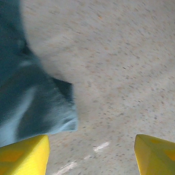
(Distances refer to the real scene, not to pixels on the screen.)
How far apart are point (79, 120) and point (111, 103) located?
52 mm

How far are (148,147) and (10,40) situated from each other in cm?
18.3

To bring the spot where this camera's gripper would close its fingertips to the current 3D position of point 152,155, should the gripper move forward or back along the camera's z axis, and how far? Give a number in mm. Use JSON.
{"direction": "back", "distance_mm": 24}

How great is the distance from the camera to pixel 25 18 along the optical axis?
18.3 cm

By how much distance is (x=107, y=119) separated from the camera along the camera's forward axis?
205 millimetres

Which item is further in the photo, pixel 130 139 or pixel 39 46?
pixel 130 139

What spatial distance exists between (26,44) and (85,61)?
7.9cm

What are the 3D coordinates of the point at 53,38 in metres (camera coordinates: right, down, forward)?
(-0.045, -0.065, 0.190)

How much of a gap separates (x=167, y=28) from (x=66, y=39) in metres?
0.17

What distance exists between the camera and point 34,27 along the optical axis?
0.18 m

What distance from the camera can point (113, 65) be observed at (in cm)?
20.8

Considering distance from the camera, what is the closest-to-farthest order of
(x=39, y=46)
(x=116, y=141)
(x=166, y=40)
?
(x=39, y=46) → (x=116, y=141) → (x=166, y=40)

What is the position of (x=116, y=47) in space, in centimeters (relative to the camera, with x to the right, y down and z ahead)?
(4.3, -5.9, 20.9)

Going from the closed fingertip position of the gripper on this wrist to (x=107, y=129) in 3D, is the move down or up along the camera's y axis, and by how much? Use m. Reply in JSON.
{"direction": "down", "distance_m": 0.025}

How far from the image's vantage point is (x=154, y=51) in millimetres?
223

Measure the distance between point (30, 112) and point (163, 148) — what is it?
0.446 feet

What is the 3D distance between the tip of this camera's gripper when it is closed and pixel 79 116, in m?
0.10

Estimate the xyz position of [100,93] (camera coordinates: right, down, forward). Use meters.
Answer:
(0.019, 0.009, 0.203)

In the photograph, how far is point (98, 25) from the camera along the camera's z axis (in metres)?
0.20

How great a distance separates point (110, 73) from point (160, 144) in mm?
143

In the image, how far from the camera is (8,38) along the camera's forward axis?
0.17 m

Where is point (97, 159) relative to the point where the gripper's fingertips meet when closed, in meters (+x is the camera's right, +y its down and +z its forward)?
(0.012, 0.067, 0.109)

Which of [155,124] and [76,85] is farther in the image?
[155,124]

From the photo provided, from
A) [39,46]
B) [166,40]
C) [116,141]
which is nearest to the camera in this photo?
[39,46]

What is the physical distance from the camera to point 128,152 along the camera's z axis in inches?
8.35

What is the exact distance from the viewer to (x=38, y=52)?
0.609 ft

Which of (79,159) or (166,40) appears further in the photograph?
(166,40)
